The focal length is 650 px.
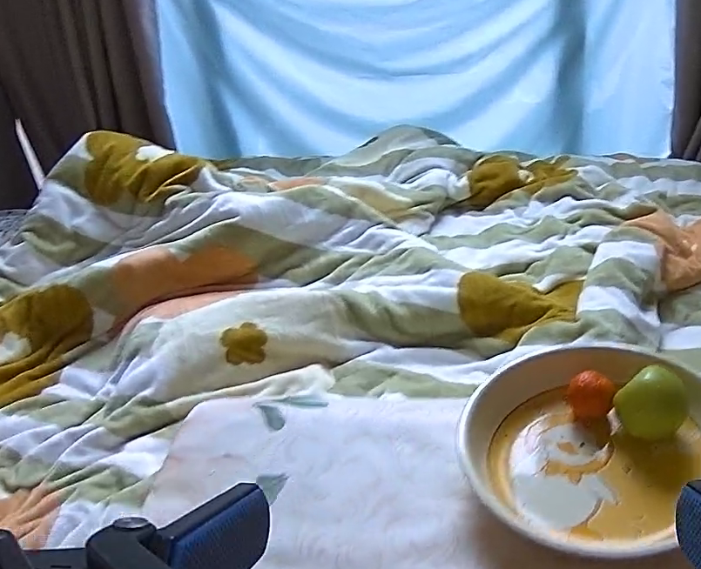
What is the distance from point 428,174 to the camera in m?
1.231

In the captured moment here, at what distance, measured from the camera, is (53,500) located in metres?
0.704

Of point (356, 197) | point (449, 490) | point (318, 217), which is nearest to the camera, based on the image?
point (449, 490)

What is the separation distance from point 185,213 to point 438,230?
436mm

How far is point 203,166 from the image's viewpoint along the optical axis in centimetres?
113.1

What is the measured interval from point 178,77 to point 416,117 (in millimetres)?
627

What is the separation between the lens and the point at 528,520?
367mm

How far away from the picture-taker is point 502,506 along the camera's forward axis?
36.4 cm

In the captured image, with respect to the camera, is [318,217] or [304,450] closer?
[304,450]

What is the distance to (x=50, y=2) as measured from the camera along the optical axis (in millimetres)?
1341

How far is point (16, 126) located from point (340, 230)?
1082 mm

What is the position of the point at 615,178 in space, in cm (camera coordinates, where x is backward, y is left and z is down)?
(-120.4, -51.6, -21.8)

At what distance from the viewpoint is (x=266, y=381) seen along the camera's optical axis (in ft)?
2.713

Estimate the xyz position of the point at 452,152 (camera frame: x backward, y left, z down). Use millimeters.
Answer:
(-1328, -206, -276)

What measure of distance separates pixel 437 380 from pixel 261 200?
0.438 meters

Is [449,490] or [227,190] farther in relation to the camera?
[227,190]

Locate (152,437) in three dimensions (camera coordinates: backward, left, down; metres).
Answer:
(-0.776, 0.253, 0.184)

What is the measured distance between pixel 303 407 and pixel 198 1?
1348mm

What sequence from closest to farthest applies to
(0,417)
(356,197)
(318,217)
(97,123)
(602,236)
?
1. (0,417)
2. (602,236)
3. (318,217)
4. (356,197)
5. (97,123)

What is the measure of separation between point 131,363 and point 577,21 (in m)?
1.228

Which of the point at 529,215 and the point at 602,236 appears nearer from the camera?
the point at 602,236

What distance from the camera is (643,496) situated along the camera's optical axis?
0.366m

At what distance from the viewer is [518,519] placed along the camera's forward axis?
1.115 feet
